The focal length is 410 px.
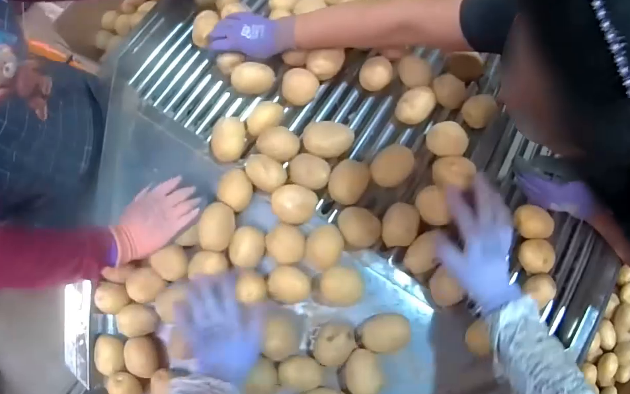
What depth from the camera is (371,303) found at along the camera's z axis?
0.615 meters

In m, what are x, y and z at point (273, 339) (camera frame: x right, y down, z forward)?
(-0.053, 0.199, 0.545)

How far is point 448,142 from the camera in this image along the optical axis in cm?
61.9

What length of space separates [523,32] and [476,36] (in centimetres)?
25.1

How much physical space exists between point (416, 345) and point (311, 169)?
313 millimetres

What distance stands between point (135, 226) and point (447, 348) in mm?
494

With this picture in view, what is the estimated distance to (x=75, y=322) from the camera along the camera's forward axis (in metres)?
0.555

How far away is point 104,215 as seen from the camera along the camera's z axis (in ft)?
2.136

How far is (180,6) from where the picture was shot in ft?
2.474

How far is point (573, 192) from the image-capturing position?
0.527 m

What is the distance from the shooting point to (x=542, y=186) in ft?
1.845

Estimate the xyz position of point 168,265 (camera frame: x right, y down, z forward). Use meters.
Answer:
(-0.225, 0.110, 0.603)

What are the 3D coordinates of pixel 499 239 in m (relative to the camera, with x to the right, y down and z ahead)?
(0.251, 0.058, 0.507)

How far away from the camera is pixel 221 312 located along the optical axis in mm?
543

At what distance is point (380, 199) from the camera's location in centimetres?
63.9
